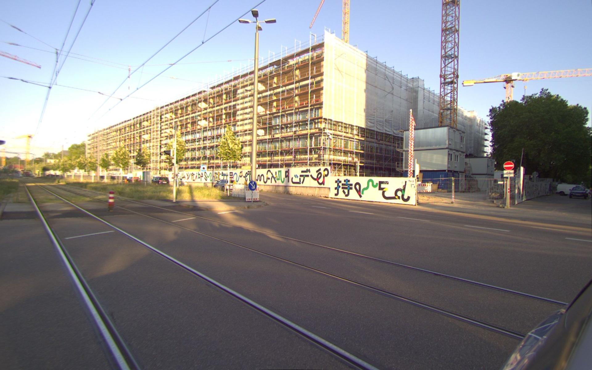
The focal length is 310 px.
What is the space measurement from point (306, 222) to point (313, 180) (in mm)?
21554

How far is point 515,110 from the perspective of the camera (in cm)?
7038

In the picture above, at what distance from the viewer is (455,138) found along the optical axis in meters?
41.0

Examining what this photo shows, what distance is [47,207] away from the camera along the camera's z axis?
13570 millimetres

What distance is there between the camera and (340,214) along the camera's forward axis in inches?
542

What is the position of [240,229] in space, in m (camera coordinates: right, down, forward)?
(-1.47, 1.33, 8.77)

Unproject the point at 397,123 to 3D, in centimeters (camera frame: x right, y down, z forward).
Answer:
(1968, -1042, 5721)

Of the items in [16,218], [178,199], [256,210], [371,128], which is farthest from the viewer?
[371,128]

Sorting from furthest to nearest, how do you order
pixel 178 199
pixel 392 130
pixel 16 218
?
pixel 392 130
pixel 178 199
pixel 16 218

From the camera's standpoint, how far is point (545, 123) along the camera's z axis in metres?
66.5

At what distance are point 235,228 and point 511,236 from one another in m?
8.06

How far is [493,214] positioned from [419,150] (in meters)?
26.3

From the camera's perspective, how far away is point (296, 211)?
14.7 meters

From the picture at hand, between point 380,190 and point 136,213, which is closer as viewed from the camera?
point 136,213

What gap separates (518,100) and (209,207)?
256 feet

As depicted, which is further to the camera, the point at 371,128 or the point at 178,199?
the point at 371,128

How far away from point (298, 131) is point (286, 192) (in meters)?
15.6

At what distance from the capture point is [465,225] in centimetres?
1129

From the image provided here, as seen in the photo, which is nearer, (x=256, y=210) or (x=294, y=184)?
(x=256, y=210)

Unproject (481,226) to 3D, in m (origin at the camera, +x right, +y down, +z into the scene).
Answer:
(6.87, 1.57, 11.08)

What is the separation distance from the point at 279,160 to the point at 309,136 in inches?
301

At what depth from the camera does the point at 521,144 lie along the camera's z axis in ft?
217

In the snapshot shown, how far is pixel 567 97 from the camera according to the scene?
68.1 meters
